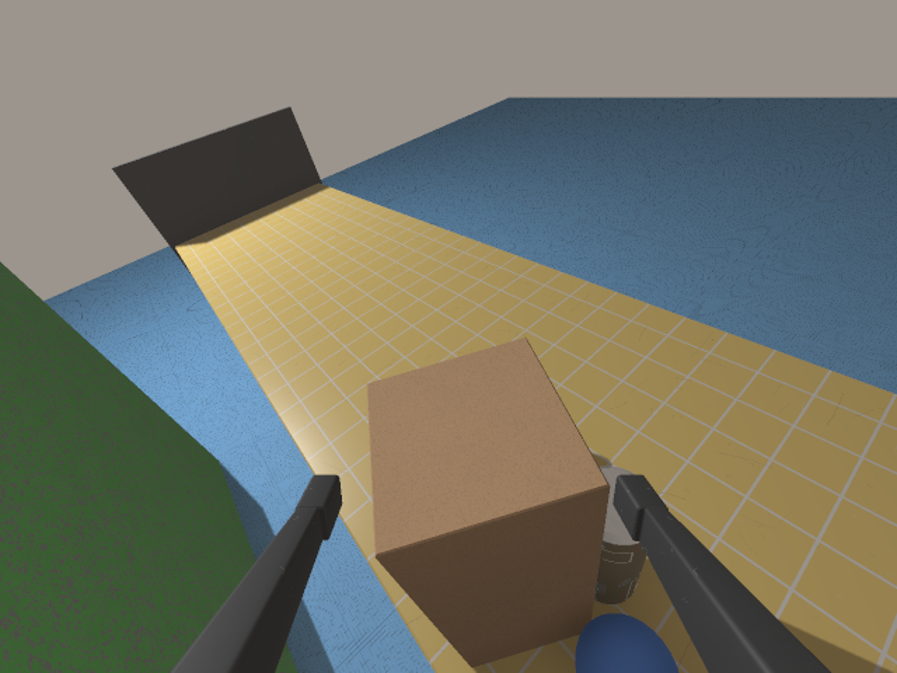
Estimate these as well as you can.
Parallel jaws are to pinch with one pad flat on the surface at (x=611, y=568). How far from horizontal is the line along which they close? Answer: Roughly 0 degrees
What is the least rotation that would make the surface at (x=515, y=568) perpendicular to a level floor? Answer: Roughly 0 degrees
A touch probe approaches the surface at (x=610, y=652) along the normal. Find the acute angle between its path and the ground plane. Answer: Roughly 68 degrees
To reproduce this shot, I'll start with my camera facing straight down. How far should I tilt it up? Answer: Roughly 50 degrees
